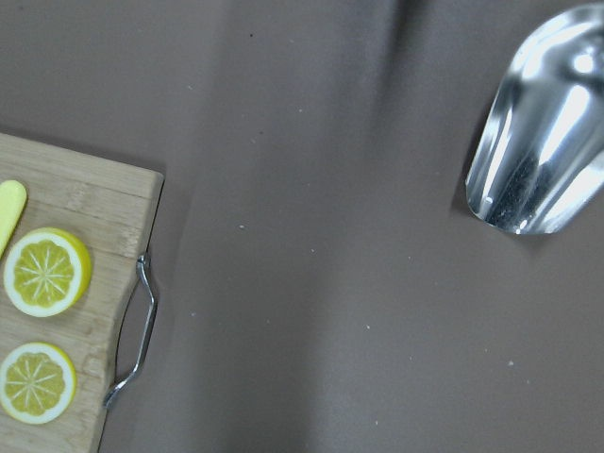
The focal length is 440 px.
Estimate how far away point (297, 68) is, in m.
0.322
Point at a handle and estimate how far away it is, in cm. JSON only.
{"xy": [143, 261], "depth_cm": 31.9}
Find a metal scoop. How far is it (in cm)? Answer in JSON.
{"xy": [538, 165], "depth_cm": 28.7}
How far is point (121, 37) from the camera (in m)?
0.332
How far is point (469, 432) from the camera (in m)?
0.311
